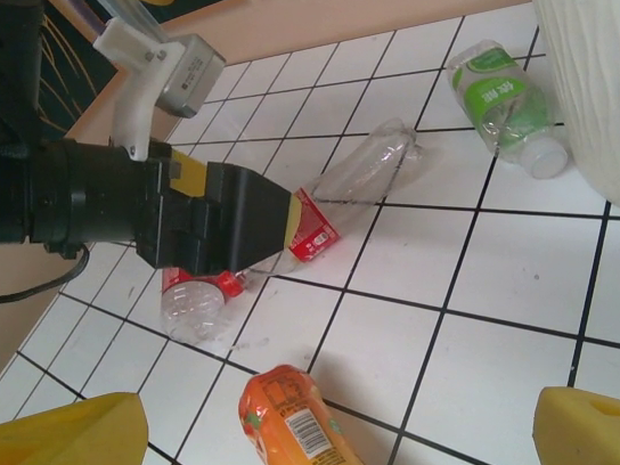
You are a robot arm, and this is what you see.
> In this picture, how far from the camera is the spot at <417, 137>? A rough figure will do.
49 cm
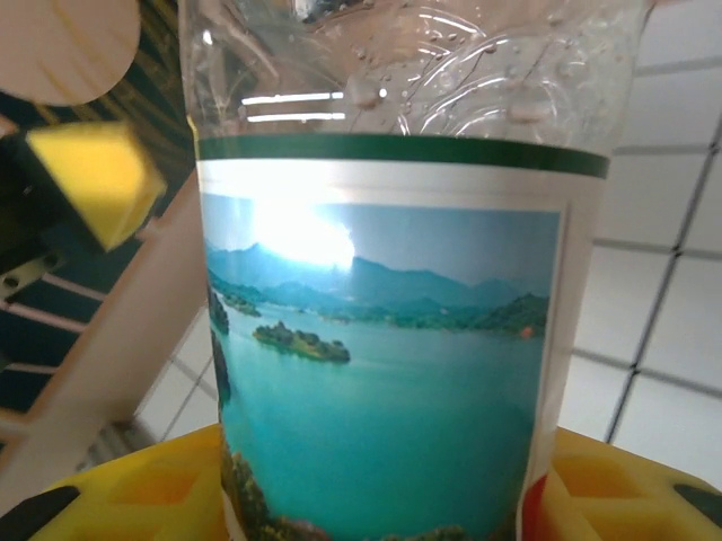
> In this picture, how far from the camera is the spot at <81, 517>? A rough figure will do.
6 cm
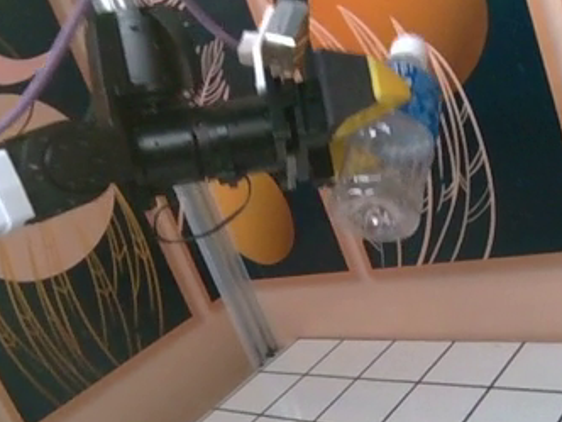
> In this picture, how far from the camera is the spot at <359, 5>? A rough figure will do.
79 cm
